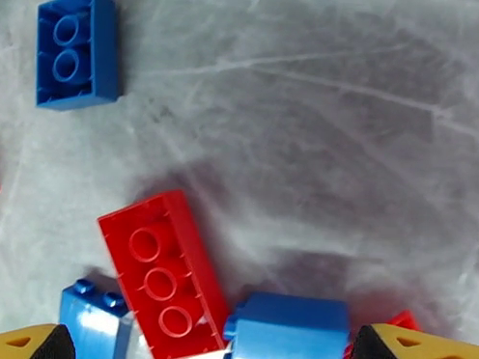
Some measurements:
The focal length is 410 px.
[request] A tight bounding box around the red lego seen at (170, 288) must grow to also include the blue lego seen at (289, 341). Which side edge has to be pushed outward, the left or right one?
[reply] Right.
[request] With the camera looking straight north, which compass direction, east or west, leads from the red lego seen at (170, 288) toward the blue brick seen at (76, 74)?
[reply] West.
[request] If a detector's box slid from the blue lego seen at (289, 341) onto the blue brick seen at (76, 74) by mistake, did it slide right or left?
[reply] Left.
